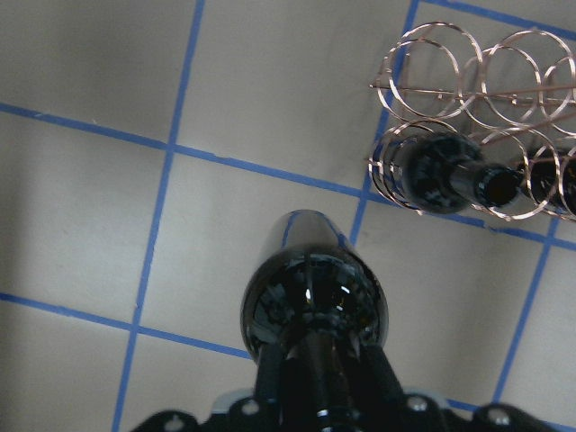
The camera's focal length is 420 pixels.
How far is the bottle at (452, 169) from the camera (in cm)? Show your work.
Actual size ≈ 6.7 cm
Edges: (452, 132), (452, 212)
Size in the image = 212 − 132 = 80 px
Distance from the camera = focal length × actual size / size in the image = 420 × 6.7 / 80 = 35.2 cm
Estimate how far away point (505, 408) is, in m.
0.105
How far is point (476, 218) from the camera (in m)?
0.514
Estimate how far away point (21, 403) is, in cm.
55.8
